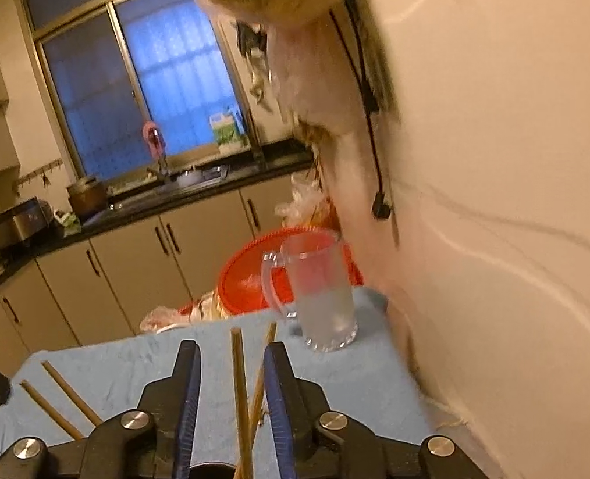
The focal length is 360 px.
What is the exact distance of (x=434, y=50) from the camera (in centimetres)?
33.7

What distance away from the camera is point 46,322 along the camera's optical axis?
1396 mm

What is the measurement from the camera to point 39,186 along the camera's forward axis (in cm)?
181.8

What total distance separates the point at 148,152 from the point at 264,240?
1.395m

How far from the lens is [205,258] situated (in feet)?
5.097

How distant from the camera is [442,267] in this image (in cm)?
50.6

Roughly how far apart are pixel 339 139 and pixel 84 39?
188.3 centimetres

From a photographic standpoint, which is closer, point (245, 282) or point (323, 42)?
point (323, 42)

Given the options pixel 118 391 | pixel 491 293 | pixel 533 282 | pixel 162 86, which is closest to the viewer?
pixel 533 282

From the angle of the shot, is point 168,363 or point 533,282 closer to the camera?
point 533,282

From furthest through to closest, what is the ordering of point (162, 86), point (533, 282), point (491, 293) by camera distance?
point (162, 86) → point (491, 293) → point (533, 282)

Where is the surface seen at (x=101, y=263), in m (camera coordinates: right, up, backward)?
(-0.899, -0.105, -1.493)

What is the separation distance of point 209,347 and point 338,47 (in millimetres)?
561

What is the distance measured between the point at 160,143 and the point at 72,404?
149.5 cm

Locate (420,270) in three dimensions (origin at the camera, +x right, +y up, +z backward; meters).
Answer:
(0.225, -0.051, -0.605)

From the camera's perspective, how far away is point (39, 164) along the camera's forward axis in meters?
1.779

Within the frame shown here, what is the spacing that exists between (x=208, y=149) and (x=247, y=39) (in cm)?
72.8

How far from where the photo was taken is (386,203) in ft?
2.251

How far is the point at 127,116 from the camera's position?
191.9cm

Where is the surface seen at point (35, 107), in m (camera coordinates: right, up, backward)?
(-1.550, 0.862, -1.669)

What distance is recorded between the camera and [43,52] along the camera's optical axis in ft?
5.420

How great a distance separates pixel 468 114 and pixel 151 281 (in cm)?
153.3
